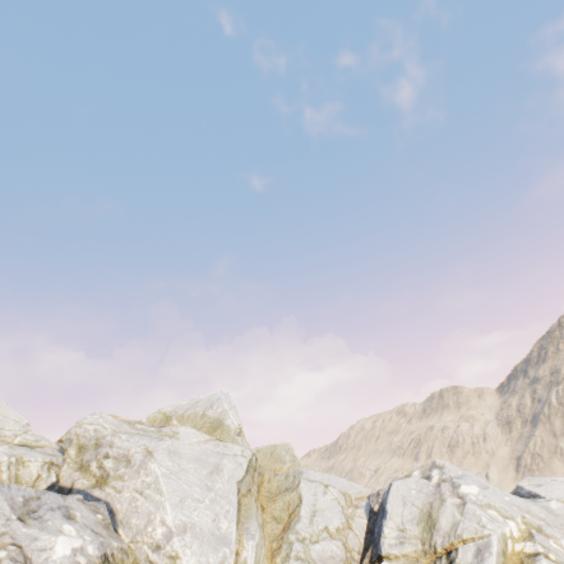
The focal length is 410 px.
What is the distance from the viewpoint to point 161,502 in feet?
41.4

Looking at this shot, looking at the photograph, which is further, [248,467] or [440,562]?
[248,467]

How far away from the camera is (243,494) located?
15.0 m

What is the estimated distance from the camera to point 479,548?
37.1 feet

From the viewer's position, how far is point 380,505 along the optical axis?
15499 millimetres

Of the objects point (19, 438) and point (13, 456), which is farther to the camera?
point (19, 438)

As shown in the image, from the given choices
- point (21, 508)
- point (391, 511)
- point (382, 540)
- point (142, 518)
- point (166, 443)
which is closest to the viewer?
point (21, 508)

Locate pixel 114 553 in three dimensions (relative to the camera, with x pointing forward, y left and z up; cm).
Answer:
(1143, 457, -748)

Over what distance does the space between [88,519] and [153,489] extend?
187cm

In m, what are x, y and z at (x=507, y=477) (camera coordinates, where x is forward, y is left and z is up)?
(66.08, -37.70, -32.80)

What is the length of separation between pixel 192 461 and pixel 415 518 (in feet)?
26.2

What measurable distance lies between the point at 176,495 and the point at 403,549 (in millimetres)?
7390

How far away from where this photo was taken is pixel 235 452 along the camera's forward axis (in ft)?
53.4

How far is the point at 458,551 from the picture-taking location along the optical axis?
38.0 ft

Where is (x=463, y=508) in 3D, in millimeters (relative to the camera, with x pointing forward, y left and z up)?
(12838, -5892, -7327)

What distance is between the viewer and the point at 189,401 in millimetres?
19063

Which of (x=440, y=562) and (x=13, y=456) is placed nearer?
(x=440, y=562)

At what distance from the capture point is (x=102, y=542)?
11462 millimetres

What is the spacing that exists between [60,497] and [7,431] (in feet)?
17.0

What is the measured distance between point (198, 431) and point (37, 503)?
5.85 metres

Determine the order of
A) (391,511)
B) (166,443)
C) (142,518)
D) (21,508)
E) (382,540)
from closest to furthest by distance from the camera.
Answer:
1. (21,508)
2. (142,518)
3. (382,540)
4. (391,511)
5. (166,443)

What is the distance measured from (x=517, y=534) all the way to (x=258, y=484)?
9.07 metres

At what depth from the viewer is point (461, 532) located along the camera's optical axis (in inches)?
476
